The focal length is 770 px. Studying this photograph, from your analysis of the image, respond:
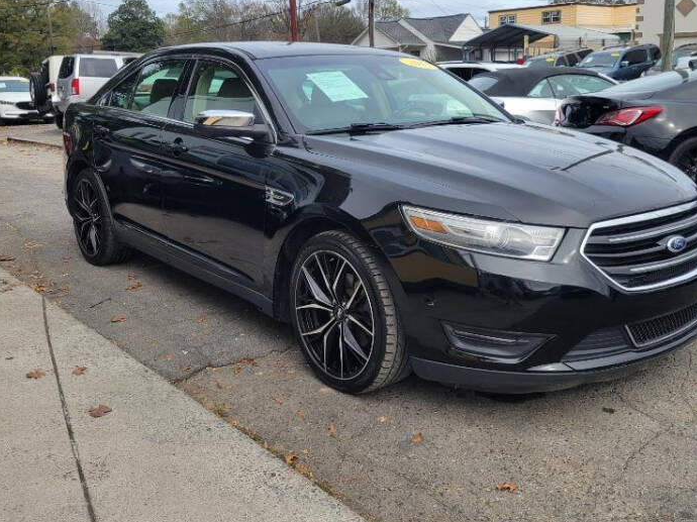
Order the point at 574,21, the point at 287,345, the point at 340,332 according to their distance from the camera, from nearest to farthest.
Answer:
the point at 340,332, the point at 287,345, the point at 574,21

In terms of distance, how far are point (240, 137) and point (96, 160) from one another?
196cm

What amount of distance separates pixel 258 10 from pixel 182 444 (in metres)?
75.0

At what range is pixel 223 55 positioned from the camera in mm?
4483

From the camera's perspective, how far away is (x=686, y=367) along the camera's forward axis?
3765 millimetres

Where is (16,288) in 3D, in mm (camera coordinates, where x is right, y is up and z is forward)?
(-2259, -182, 5352)

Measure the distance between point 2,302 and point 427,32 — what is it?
69.4 meters

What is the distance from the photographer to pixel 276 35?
68126 millimetres

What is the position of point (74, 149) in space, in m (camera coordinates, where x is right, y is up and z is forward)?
(-2.10, 0.86, 5.95)

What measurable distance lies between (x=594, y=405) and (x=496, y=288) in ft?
2.87

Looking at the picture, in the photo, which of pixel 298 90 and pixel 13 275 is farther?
pixel 13 275

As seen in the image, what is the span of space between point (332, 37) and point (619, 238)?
74.0 meters

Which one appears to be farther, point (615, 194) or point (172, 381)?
point (172, 381)

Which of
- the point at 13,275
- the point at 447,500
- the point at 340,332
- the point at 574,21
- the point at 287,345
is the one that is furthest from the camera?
the point at 574,21

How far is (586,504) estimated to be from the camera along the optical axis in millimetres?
2723

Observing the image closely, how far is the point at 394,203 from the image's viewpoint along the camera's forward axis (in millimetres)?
3233

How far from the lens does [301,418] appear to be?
3.45 metres

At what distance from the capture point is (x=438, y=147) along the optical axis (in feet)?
12.0

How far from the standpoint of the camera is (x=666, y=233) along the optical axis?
3208 mm

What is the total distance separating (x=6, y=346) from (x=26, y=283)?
1.42 meters

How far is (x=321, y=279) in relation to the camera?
3.61 meters

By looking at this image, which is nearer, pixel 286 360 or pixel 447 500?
pixel 447 500

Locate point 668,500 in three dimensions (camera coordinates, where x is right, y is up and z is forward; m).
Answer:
(1.14, -0.85, 2.71)
